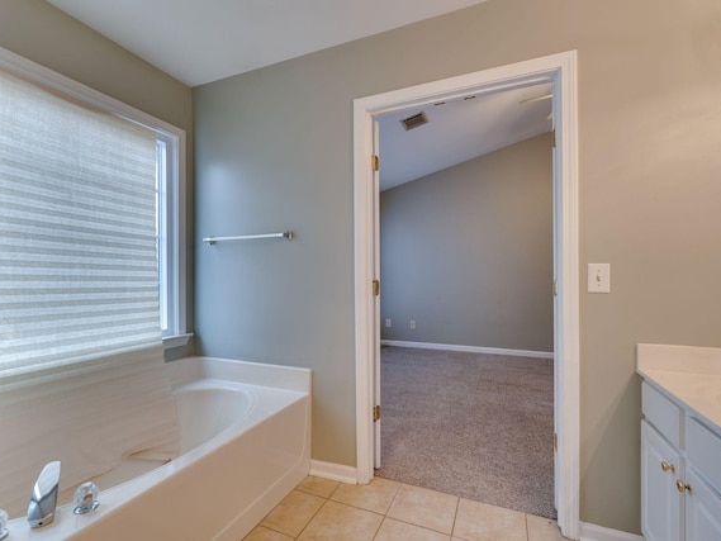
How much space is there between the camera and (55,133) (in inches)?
57.0

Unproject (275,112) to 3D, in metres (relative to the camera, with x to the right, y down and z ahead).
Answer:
(-0.52, -0.96, 2.02)

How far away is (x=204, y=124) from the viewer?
222cm

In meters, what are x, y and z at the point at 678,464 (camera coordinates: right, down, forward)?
(1.01, 0.62, 1.13)

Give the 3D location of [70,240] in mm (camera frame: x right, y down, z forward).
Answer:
(-1340, -140, 1486)

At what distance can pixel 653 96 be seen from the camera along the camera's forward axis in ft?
4.58

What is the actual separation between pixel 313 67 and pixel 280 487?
7.45 ft

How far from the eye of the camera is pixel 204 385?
6.71ft

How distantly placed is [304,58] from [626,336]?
212 centimetres

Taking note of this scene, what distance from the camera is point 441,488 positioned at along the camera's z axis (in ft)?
5.92

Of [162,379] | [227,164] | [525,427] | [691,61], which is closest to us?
[691,61]

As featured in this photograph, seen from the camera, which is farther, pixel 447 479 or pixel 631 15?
pixel 447 479

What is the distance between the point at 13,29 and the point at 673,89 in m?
2.72

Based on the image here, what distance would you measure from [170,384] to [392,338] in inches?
146

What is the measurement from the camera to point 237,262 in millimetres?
2110

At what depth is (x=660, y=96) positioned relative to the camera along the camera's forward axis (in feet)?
4.56

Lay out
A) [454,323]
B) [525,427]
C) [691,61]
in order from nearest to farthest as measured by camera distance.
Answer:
[691,61], [525,427], [454,323]

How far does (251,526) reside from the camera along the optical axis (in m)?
1.48

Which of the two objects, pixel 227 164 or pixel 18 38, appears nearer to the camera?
pixel 18 38

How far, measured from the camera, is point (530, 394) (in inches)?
127

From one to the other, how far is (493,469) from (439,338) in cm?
298

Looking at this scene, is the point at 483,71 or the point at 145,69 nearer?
the point at 483,71
